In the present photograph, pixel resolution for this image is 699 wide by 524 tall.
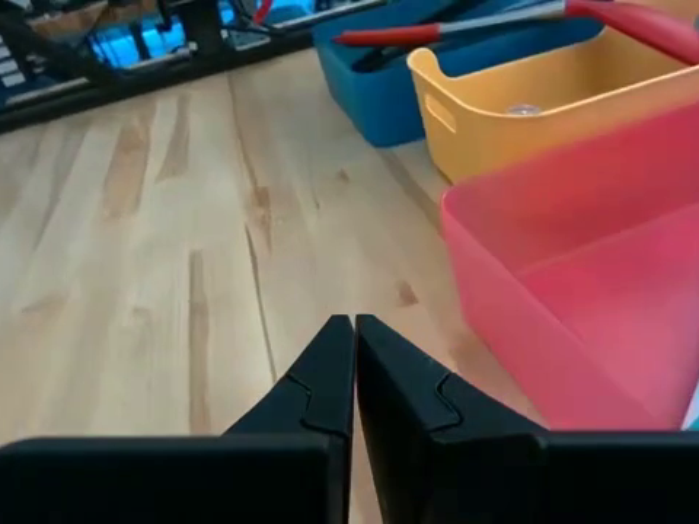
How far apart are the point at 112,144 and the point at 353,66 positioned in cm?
28.1

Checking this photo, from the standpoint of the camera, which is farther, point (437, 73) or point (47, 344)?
point (437, 73)

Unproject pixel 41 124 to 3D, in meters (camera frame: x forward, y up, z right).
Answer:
(0.617, 0.190, -0.425)

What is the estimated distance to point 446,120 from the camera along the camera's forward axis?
28.0 cm

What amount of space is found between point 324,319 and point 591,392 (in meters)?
0.14

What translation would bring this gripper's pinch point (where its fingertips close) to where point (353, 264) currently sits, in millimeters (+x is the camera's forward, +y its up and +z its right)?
(186, 16, -1)

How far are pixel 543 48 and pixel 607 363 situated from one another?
0.863 feet

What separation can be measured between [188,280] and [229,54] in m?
0.45

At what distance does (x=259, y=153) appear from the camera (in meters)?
0.43

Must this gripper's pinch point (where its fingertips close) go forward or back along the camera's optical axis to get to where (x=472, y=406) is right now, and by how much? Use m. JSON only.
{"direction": "back", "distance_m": 0.043}

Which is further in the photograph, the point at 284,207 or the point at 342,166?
the point at 342,166

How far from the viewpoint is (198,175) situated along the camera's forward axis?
0.42 m

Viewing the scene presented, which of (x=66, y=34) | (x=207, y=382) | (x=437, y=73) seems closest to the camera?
(x=207, y=382)

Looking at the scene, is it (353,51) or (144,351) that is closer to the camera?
(144,351)

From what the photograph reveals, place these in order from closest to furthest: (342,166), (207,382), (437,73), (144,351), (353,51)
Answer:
(207,382), (144,351), (437,73), (342,166), (353,51)

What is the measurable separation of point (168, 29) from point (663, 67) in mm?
578

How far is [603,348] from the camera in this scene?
223mm

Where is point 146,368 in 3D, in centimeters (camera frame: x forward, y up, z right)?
(25.6, -6.0, -11.3)

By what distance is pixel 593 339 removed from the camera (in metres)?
0.23

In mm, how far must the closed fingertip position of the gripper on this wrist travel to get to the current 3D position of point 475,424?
50

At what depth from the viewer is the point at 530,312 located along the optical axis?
0.19m

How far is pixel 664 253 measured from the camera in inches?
10.28

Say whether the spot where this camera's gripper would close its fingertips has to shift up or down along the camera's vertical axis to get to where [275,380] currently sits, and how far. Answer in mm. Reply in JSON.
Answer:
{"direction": "down", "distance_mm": 42}

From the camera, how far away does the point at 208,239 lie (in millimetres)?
342

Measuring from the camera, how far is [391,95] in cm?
36.8

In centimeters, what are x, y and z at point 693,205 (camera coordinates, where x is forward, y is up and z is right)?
(28.5, 3.2, 19.8)

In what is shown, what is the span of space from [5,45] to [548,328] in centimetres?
77.0
